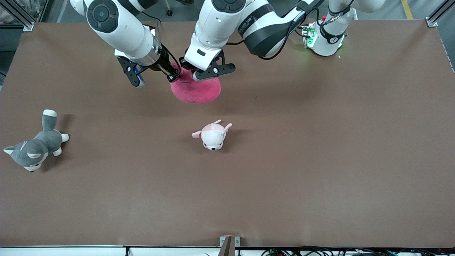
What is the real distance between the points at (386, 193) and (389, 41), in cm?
85.0
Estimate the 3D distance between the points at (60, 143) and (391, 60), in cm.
173.9
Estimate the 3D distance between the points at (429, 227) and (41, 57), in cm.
206.4
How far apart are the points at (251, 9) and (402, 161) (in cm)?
101.2
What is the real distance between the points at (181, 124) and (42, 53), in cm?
92.0
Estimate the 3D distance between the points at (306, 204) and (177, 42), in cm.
107.1
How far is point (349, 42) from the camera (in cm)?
130.1
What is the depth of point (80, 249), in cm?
96.9
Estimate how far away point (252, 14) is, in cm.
52.2
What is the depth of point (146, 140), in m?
1.13
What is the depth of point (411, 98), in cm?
118.4
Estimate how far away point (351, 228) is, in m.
0.97
